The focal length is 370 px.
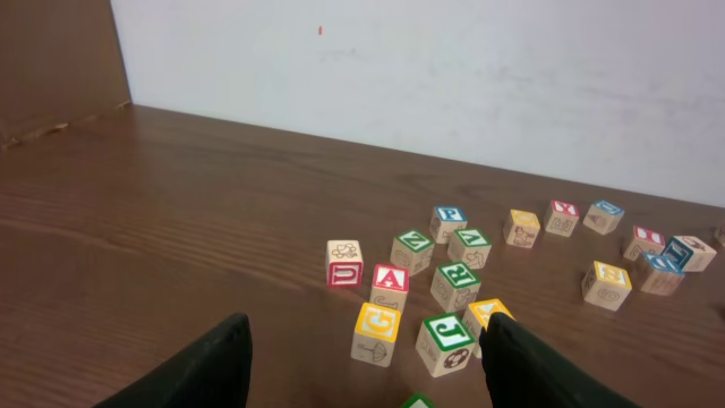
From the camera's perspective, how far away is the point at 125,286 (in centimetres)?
30.9

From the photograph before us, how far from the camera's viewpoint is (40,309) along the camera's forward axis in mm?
280

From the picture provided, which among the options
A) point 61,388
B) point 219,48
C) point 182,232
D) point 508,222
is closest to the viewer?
point 61,388

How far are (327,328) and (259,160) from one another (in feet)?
1.025

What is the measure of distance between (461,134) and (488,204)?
0.147 metres

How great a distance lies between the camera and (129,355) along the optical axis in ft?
0.842

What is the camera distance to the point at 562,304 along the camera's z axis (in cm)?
34.8

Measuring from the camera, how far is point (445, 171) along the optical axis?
1.853ft

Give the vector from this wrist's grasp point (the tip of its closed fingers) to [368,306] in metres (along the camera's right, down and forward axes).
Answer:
(0.004, 0.044, 0.185)

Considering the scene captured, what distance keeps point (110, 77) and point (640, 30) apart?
0.804m

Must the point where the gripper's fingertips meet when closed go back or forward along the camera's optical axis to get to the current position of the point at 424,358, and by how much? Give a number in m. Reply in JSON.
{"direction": "forward", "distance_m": 0.181}

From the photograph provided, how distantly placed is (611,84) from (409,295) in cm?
43.6

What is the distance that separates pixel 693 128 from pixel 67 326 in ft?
2.513

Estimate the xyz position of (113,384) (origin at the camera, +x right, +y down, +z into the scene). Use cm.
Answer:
(-16.5, 11.8, 23.9)

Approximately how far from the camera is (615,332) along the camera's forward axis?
325 mm

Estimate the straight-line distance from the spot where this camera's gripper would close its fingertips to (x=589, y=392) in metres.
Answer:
0.052

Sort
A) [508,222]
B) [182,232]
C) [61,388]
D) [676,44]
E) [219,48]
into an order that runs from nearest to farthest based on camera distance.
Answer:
[61,388] < [182,232] < [508,222] < [676,44] < [219,48]

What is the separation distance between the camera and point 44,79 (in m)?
0.514

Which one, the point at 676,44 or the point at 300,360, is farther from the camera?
the point at 676,44

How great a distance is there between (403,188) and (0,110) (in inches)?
20.98

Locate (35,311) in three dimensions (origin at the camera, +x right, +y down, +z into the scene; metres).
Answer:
(-0.252, 0.082, 0.278)

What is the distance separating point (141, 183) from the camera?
1.471 feet

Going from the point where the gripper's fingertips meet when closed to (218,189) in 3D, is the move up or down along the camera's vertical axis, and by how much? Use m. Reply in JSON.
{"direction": "up", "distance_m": 0.052}

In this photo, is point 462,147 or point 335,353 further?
point 462,147

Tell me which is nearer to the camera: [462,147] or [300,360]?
[300,360]

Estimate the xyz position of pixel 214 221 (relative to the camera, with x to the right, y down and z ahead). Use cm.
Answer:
(-16.3, 1.9, 39.8)

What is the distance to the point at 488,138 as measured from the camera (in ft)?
1.914
